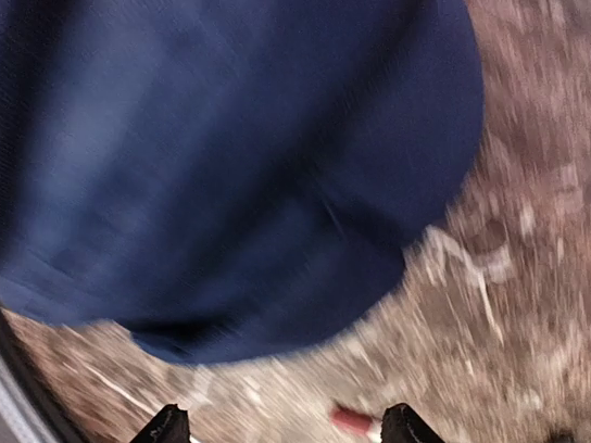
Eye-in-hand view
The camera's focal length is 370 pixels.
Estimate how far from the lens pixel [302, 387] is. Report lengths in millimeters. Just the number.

233

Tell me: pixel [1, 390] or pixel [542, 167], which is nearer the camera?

pixel [542, 167]

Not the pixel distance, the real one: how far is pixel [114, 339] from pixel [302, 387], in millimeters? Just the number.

160

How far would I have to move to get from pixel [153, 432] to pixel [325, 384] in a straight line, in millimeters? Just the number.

175

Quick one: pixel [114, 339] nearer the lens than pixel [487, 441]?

no

